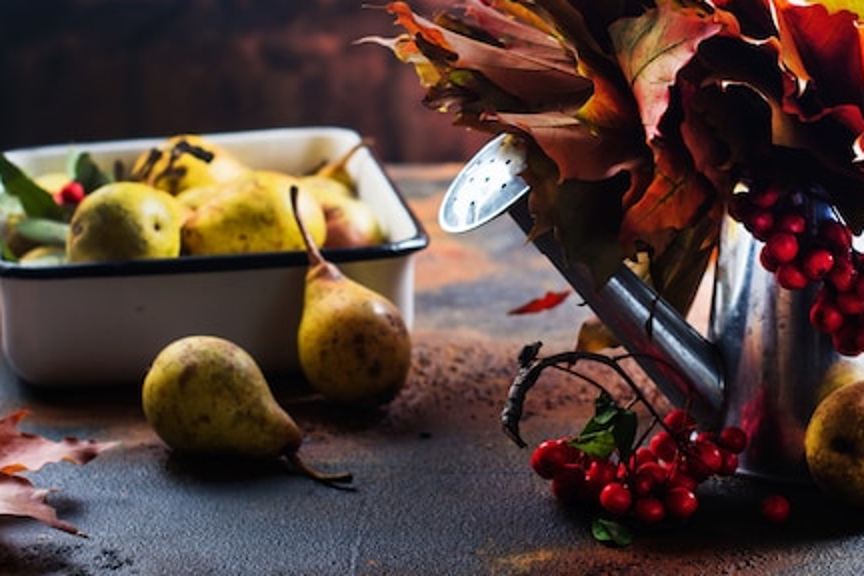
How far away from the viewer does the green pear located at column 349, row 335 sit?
about 1.155 metres

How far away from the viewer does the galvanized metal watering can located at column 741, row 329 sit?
about 1.065 metres

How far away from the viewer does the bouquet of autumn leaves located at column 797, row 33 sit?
about 0.961 metres

